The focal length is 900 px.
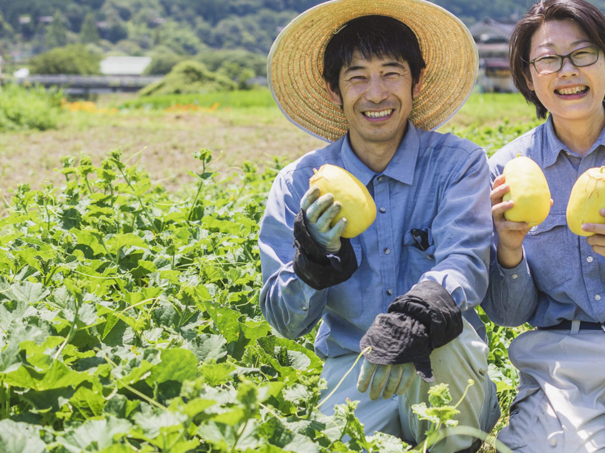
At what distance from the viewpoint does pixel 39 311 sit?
2.44m

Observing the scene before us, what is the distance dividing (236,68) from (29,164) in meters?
45.0

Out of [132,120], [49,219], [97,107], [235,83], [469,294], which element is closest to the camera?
[469,294]

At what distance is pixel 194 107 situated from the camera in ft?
65.3

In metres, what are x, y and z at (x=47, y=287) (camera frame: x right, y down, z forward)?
(-0.80, 0.19, 2.89)

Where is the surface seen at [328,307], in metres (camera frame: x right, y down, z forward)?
(0.08, 0.26, 2.86)

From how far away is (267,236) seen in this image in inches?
113

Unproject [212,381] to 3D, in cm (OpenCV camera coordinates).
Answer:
(-21, 37, 216)

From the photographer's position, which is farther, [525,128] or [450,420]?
[525,128]

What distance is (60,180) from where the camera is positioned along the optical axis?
25.8 feet

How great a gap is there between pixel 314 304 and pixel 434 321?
1.64 ft

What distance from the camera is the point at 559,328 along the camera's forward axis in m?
3.01

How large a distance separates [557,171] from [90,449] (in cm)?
190

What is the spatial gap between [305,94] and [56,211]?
3.88 ft

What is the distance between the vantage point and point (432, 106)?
10.9 feet

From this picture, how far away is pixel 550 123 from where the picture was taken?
310 centimetres

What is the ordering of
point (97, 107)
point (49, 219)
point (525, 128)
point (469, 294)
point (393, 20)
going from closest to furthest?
point (469, 294), point (393, 20), point (49, 219), point (525, 128), point (97, 107)

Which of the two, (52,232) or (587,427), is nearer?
(587,427)

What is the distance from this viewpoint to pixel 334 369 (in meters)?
2.88

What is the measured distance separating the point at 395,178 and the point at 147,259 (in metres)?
1.01

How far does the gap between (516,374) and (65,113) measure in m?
14.4

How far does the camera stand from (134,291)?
2922mm

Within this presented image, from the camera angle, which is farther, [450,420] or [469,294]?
[469,294]
